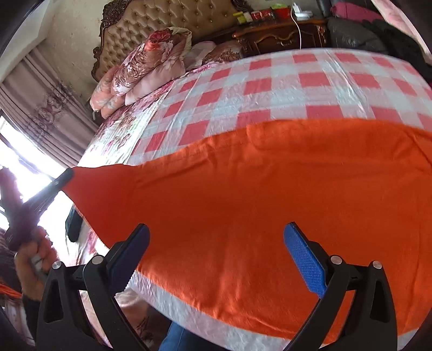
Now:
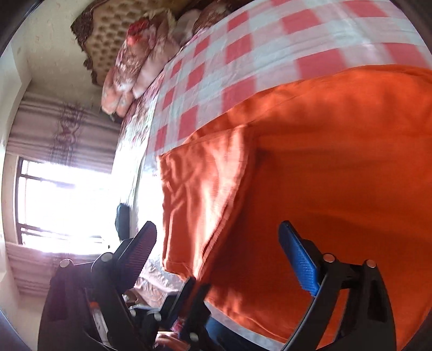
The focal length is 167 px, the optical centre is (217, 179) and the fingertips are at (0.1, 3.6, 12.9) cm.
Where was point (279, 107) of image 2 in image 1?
[294, 132]
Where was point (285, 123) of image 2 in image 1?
[297, 143]
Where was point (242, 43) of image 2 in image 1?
[263, 82]
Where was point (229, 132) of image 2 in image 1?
[244, 143]
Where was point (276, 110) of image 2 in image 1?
[292, 133]
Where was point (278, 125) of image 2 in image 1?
[291, 143]
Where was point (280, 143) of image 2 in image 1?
[289, 158]
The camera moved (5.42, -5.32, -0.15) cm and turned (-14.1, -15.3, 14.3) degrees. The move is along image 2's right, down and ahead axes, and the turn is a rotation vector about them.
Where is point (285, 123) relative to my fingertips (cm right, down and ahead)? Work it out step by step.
In image 1: (297, 143)
Lens distortion: too large to triangulate
Depth by eye: about 11.7 cm
Right of the camera: about 5.3 cm
Down from the camera: about -4.3 cm
Offset = (right, down, depth) - fingertips = (5.3, -4.3, 11.7) - (0.1, 3.6, 12.9) = (5.2, -7.9, -1.2) cm
Would closing now pinch that exact spot? no
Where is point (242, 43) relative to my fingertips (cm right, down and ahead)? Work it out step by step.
In image 1: (263, 82)
Lens distortion: too large to triangulate
Depth by eye: about 19.3 cm
Right of the camera: about 4.0 cm
Down from the camera: about -21.2 cm
Offset = (right, down, depth) - fingertips = (4.0, -21.2, 19.3) - (0.1, 3.6, 12.9) = (3.9, -24.8, 6.4) cm
Would closing now pinch that exact spot? no
